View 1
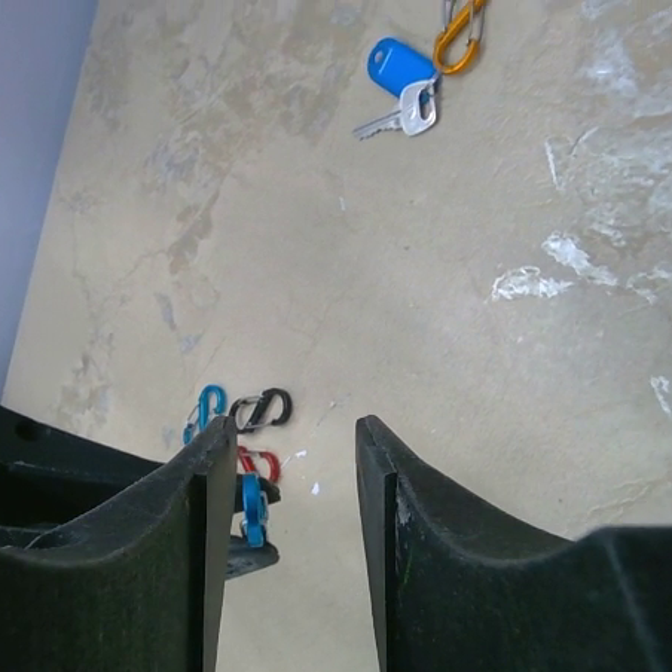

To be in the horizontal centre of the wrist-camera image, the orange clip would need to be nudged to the left.
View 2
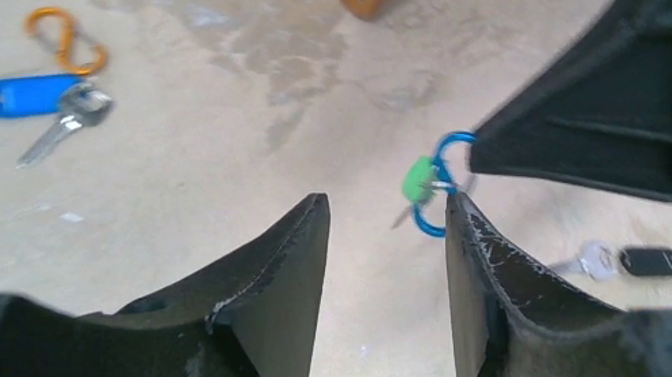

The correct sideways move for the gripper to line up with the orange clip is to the left.
